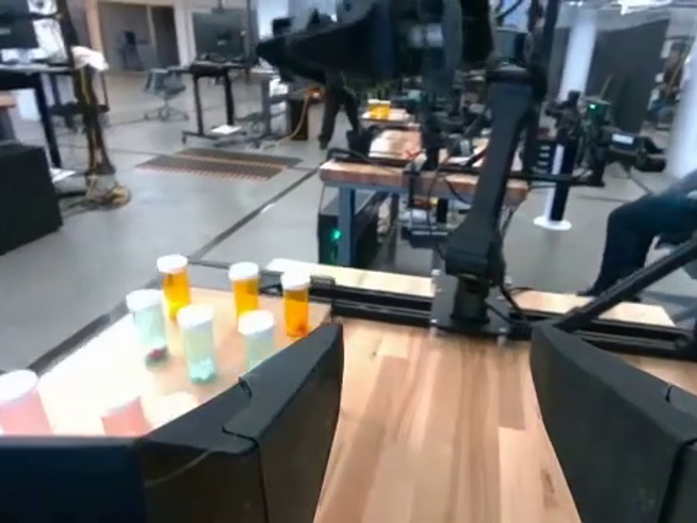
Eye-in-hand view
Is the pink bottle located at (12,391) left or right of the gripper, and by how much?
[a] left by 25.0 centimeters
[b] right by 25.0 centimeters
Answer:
[a] left by 25.0 centimeters
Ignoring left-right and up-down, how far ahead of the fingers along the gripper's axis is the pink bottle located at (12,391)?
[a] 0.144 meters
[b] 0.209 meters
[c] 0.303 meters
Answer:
[a] 0.144 meters
